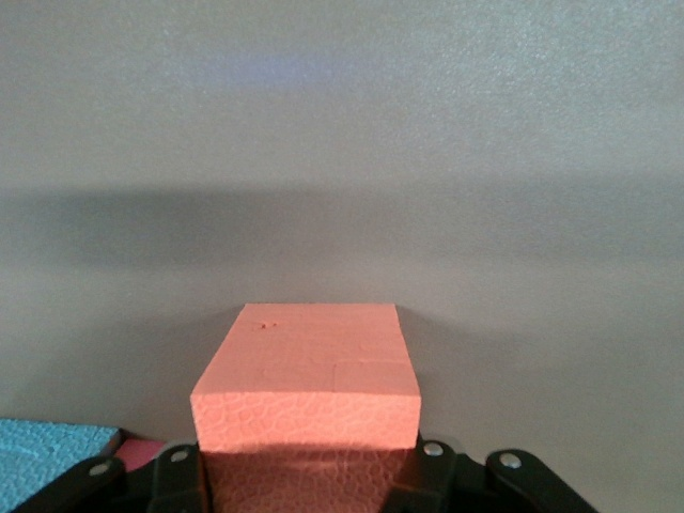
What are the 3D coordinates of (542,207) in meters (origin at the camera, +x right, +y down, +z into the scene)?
(0.072, -0.018, 0.149)

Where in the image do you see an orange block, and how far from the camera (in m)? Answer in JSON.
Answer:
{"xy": [309, 378], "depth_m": 0.110}

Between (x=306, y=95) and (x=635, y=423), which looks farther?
(x=635, y=423)

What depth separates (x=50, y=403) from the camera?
18.5 cm

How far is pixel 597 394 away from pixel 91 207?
0.216 meters

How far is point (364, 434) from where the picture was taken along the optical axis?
0.347ft

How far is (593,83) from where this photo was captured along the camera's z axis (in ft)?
0.450

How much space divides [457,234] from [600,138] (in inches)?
2.28

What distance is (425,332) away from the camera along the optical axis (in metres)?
0.165

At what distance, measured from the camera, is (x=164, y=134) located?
0.487ft

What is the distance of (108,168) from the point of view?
153mm

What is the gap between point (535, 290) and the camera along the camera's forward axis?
15.8 cm

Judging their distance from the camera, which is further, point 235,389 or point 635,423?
point 635,423

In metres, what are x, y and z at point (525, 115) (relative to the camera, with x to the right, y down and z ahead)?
(0.062, -0.049, 0.141)

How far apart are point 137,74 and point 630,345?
0.211 meters

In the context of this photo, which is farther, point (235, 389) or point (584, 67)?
point (584, 67)

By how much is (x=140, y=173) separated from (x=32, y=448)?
0.129 m

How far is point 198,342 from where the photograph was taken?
172 mm
